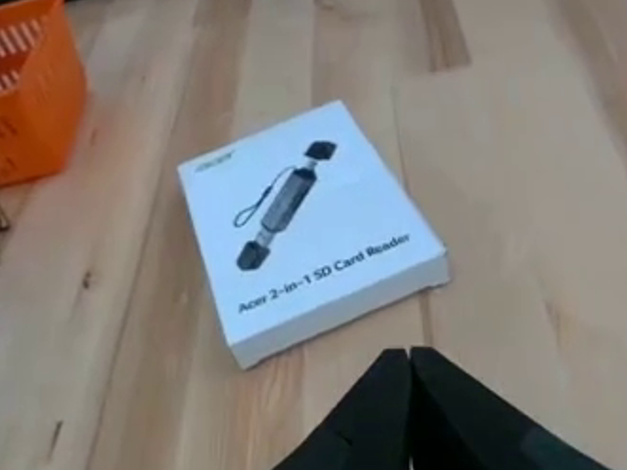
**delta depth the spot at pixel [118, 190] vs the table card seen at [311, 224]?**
3.1in.

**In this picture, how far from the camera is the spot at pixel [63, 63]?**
That's 14.4in.

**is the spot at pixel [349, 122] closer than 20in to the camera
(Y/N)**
Y

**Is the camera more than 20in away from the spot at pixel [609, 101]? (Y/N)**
N

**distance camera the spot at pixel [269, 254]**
It's roughly 9.4in from the lens.

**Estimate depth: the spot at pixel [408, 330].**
It's about 8.5in away.

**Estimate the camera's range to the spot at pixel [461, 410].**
It's about 3.0in away.

